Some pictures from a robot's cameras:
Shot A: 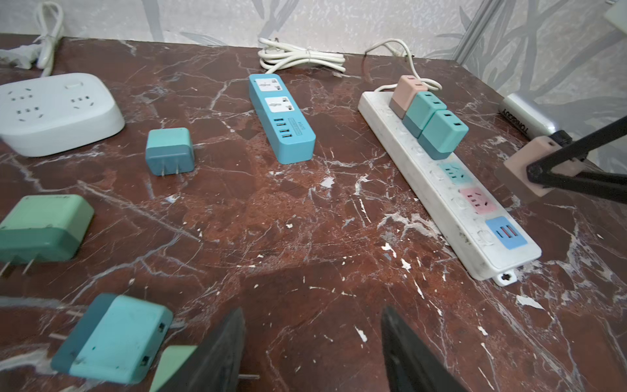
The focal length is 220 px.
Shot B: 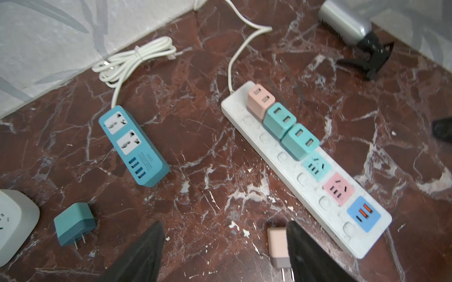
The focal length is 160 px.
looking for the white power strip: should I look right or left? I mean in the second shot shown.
right
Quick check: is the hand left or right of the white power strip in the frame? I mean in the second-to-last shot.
left
